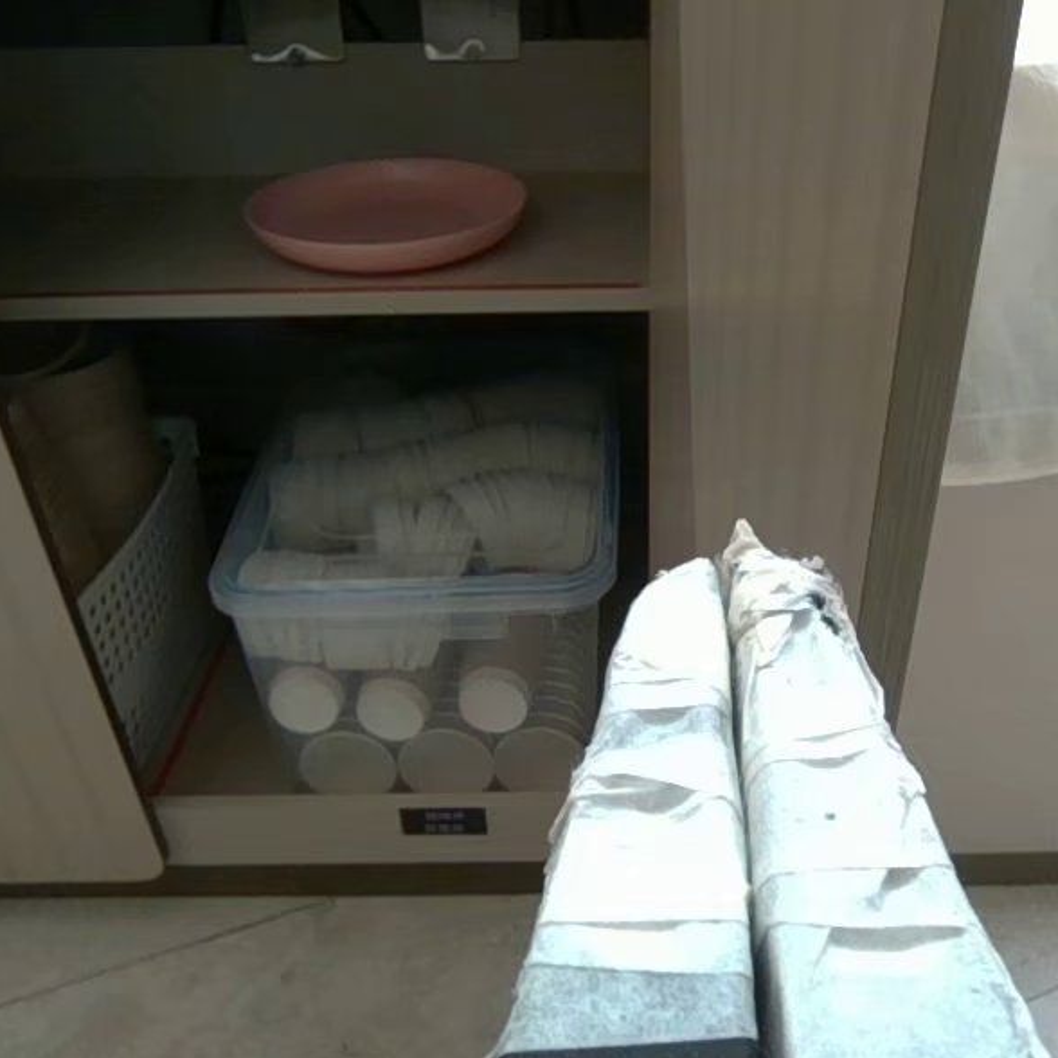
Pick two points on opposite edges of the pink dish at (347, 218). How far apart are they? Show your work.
Real span: about 19.2 cm
Opposite edges: (251, 225), (522, 208)
Span in the image = sqrt((522 - 251)^2 + (225 - 208)^2) = 272 px
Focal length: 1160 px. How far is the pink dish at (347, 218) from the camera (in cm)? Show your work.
Distance = focal length * real span / span in the image = 1160 * 19.2 / 272 = 81.9 cm
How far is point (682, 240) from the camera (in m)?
0.538
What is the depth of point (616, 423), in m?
1.058
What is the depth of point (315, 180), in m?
0.879
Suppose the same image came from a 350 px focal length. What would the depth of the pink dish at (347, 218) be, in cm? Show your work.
Distance = focal length * real span / span in the image = 350 * 19.2 / 272 = 24.7 cm
